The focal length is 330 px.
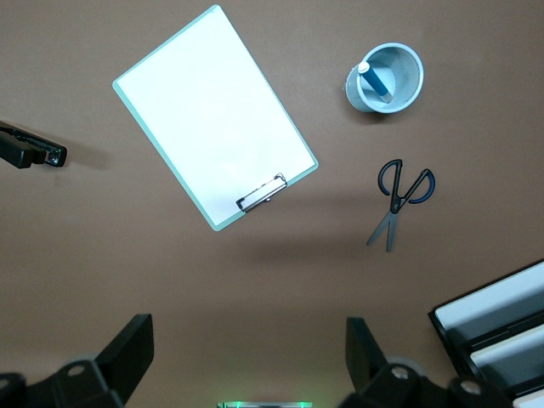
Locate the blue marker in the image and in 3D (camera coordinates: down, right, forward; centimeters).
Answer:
(373,81), at (-17.4, 13.9, 45.9)

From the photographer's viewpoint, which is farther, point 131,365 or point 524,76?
point 524,76

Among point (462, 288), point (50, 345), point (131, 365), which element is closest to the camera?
point (131, 365)

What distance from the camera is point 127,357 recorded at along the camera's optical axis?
122mm

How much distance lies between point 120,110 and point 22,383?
1.734 feet

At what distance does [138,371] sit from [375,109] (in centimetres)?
42.6

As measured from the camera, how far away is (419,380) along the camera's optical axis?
10.2 cm

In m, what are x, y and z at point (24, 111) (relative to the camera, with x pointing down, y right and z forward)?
(-0.164, -0.436, 0.568)

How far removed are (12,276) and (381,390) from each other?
0.769m

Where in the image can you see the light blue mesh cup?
(406,60)

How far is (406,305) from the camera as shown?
612mm

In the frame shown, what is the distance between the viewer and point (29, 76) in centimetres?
55.6

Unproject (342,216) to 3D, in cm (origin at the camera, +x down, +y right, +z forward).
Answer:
(1.9, 12.2, 58.2)

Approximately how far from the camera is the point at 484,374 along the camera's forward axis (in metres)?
0.497

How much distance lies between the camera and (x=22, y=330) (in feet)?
2.162

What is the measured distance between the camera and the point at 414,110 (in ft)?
1.773

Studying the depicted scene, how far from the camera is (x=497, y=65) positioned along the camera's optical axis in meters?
0.520

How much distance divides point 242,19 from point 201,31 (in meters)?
0.070

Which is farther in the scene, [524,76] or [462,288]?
[462,288]
